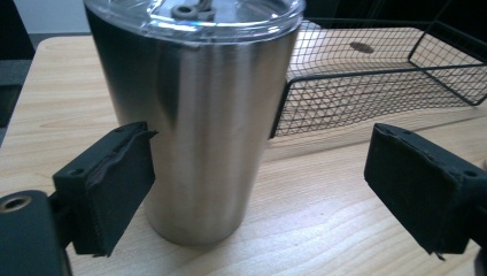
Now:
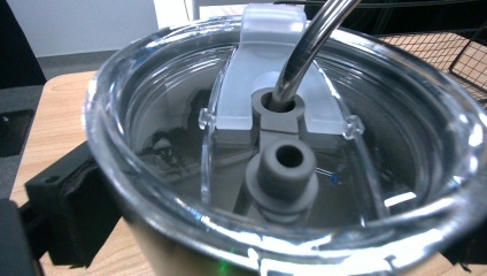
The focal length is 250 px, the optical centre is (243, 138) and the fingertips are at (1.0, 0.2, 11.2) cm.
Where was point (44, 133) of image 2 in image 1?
[38, 82]
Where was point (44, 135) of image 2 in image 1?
[38, 83]
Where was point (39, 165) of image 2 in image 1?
[35, 105]
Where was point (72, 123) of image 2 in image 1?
[64, 76]
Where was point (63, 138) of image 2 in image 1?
[56, 87]
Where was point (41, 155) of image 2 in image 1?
[36, 98]
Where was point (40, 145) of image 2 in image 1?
[35, 90]
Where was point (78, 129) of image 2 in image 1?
[69, 81]
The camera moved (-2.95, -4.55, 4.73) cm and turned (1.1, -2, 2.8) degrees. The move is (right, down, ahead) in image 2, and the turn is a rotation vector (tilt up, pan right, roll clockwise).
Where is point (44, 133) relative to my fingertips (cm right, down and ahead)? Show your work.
Same point in image 1: (38, 82)
Lens distortion: small
Corrected for the turn = (38, 82) rotated by (-1.1, 2, -2.8) degrees = (51, 98)
Parallax in y = 98 - 133 = -35 px
Pixels from centre = 98 - 138 = -40 px
Depth = (focal length · move down - pixels from centre · move ahead) / parallax = (250 · (-4.55) - (-40) · 4.73) / (-35) = (-1137.5 - (-189.2)) / (-35) = -948.3 / (-35) = 27.1 cm
Right of the camera ≈ -21.8 cm
Down from the camera ≈ -0.5 cm
Offset = (right, down, depth) - fingertips = (-21.8, -0.5, 27.1) - (1.0, 0.2, 11.2) = (-22.8, -0.7, 15.9) cm
Would closing now pinch that exact spot? no
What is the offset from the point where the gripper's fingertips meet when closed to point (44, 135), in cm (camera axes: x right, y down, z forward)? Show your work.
Same point in image 1: (38, 83)
Lens distortion: small
Corrected for the turn = (38, 83) rotated by (-1.1, 2, -2.8) degrees = (51, 99)
Parallax in y = 99 - 135 = -36 px
Pixels from centre = 99 - 138 = -39 px
Depth = (focal length · move down - pixels from centre · move ahead) / parallax = (250 · (-4.55) - (-39) · 4.73) / (-36) = (-1137.5 - (-184.47)) / (-36) = -953.03 / (-36) = 26.5 cm
Right of the camera ≈ -21.3 cm
Down from the camera ≈ -0.3 cm
Offset = (right, down, depth) - fingertips = (-21.3, -0.3, 26.5) - (1.0, 0.2, 11.2) = (-22.3, -0.5, 15.3) cm
Would closing now pinch that exact spot? no
